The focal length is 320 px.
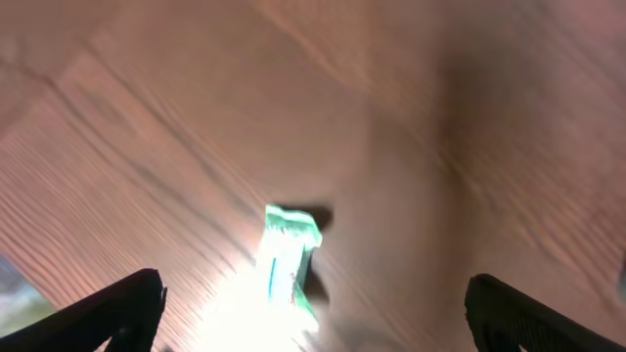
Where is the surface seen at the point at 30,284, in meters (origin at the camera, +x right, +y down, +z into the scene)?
(-0.353, 0.133, 0.390)

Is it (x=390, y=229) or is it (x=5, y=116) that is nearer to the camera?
(x=390, y=229)

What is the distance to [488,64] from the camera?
1.243ft

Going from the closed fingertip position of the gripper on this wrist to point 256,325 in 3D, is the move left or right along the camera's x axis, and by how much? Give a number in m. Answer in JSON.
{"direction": "left", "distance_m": 0.068}

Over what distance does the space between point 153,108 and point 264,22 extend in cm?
17.7

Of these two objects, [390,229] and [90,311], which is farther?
[390,229]

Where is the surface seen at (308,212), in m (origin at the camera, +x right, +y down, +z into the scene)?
(-0.008, 0.043, 0.377)

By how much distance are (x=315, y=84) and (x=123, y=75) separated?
247mm

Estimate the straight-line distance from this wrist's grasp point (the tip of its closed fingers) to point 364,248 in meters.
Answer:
0.286

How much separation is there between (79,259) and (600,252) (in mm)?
614

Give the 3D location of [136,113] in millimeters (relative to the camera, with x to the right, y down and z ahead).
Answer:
(-226, -79, 398)

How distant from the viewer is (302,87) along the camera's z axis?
0.389 m

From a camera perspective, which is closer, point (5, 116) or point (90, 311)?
point (90, 311)

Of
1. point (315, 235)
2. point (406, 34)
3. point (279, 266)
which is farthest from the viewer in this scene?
point (406, 34)

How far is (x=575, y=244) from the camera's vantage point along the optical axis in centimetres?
35.7

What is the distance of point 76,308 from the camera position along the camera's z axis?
2.69 inches

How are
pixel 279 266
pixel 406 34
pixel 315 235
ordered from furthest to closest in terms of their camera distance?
1. pixel 406 34
2. pixel 315 235
3. pixel 279 266

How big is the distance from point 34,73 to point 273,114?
0.322 m

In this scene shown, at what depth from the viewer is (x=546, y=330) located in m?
0.062

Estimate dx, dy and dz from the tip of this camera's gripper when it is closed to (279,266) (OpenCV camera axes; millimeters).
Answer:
(-37, 60, 235)

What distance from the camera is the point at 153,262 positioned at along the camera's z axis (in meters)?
0.383

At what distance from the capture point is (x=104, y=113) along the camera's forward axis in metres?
0.401

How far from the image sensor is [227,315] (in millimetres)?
373

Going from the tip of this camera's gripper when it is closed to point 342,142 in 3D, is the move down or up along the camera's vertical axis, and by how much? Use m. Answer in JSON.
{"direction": "up", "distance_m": 0.075}

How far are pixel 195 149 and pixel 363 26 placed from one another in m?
0.257

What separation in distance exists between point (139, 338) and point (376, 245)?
0.310m

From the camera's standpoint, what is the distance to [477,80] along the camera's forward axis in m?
0.378
